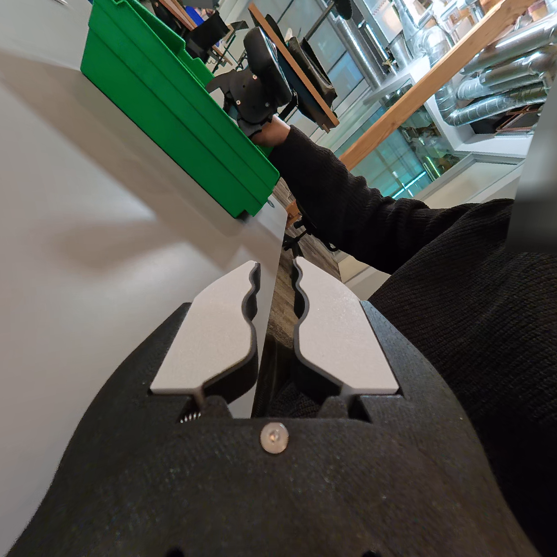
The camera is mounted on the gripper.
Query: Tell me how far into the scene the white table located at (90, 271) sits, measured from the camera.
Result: Roughly 0.159 meters.
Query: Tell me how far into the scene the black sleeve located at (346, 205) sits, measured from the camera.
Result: Roughly 0.464 meters.
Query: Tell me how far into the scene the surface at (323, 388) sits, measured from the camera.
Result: Roughly 0.068 meters.
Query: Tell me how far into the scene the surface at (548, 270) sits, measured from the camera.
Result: Roughly 0.217 meters.
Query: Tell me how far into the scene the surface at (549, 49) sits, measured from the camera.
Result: Roughly 1.709 meters.
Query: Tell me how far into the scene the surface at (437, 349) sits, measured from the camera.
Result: Roughly 0.245 meters.
